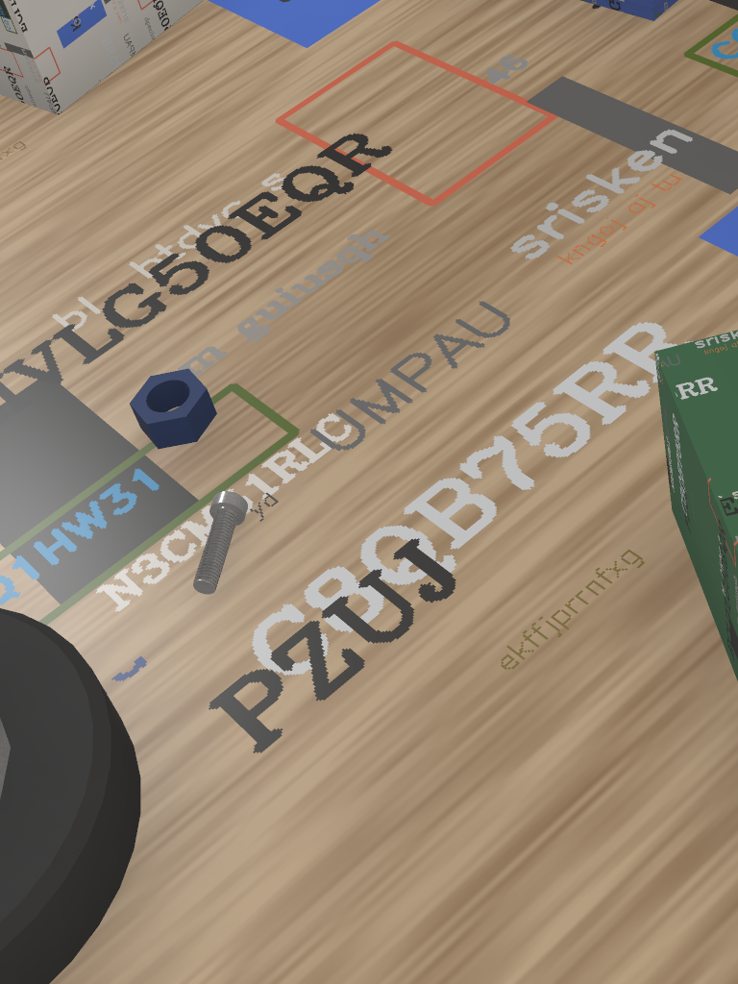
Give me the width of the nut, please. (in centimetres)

~2.7 cm.

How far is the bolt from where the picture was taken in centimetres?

~52.0 cm.

